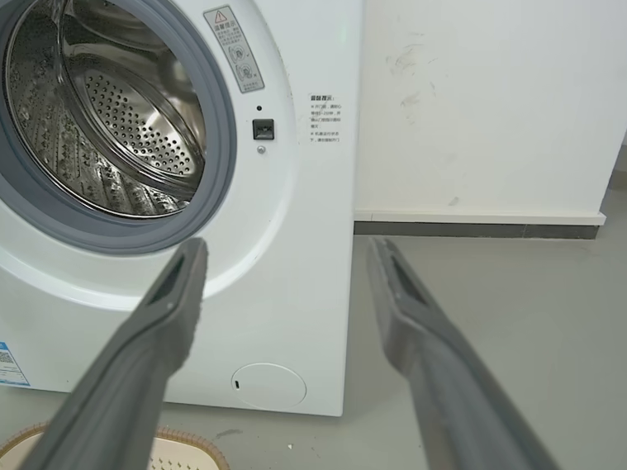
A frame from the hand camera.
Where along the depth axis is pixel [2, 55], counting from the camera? ~45.3 centimeters
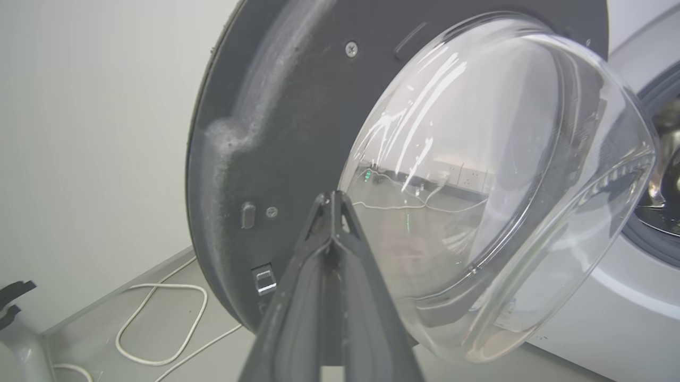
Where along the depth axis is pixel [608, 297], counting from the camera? ~42.2 centimeters
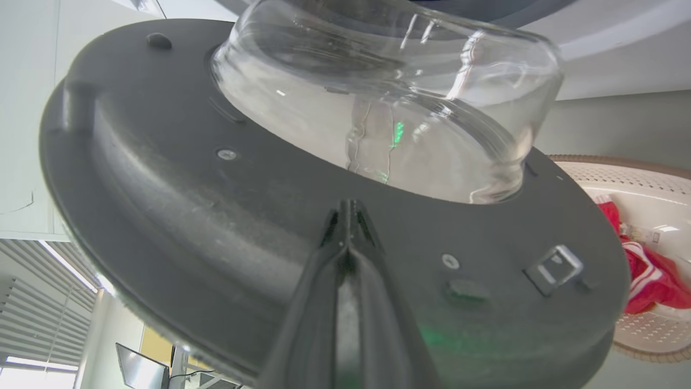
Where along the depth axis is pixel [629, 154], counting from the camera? ~42.6 centimeters
